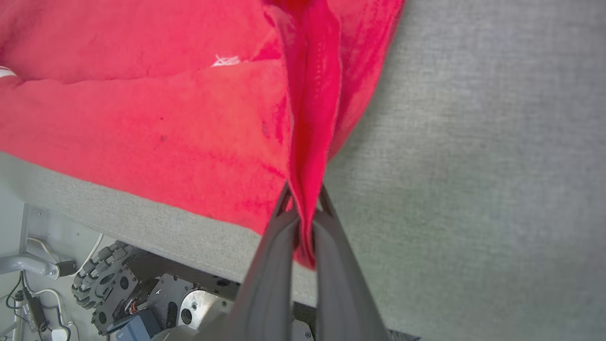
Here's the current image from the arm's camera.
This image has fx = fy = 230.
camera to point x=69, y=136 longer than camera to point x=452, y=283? yes
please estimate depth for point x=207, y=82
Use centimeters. 14 cm
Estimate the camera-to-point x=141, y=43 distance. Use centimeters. 16 cm
